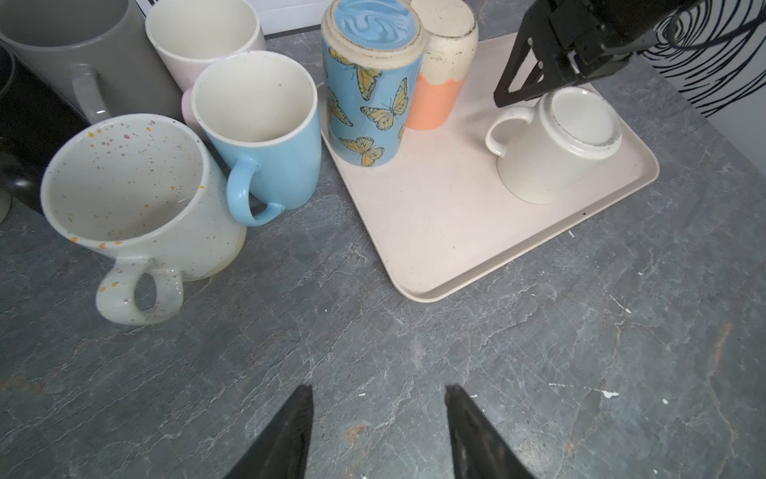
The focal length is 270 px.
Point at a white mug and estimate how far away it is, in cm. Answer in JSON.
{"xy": [570, 135], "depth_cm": 23.5}
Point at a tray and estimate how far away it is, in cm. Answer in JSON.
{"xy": [448, 225], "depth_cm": 28.3}
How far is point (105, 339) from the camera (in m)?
0.213
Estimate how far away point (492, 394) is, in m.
0.232
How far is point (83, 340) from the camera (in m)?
0.211
